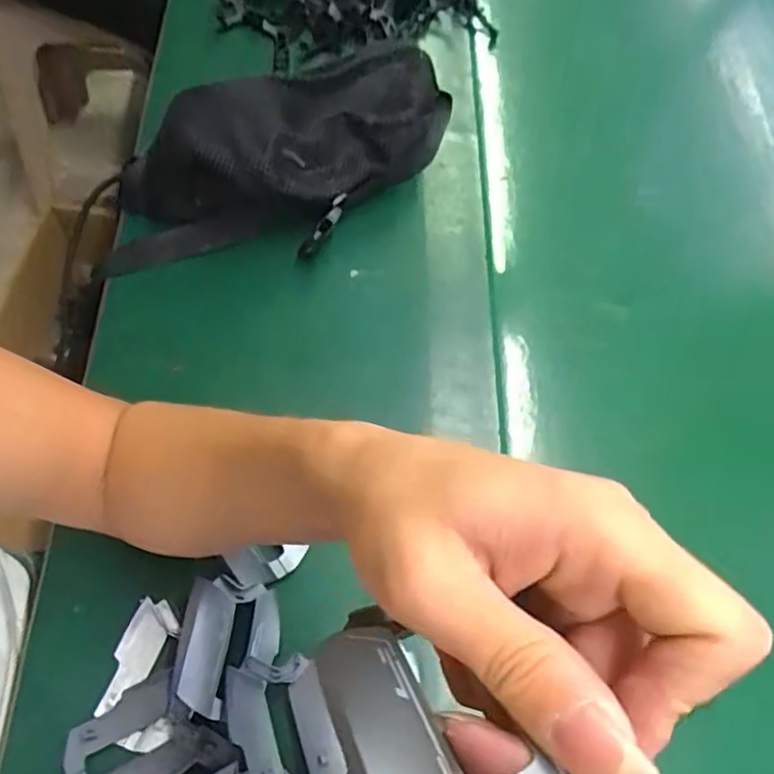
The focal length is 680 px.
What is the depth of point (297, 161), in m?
0.494
